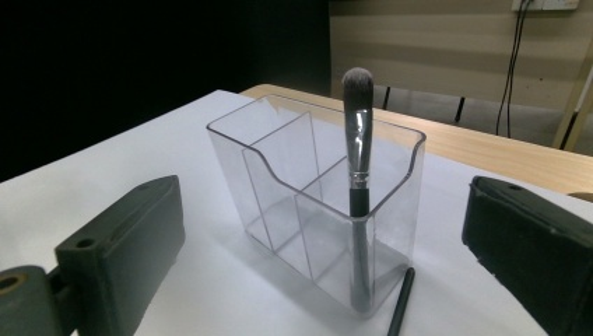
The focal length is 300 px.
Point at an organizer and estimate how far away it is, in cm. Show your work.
Location: (279, 139)
Endpoints: (290, 267), (330, 109)
Size in pixels = √((330 − 290)² + (267 − 109)²) = 163 px
Real size ≈ 11.2 cm
Depth = focal length × real size / size in pixels = 300 × 11.2 / 163 = 20.6 cm
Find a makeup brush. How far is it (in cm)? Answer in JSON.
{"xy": [357, 80], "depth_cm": 17.0}
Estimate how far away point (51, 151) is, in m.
0.737
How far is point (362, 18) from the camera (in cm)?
141.9
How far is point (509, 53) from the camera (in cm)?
110.1
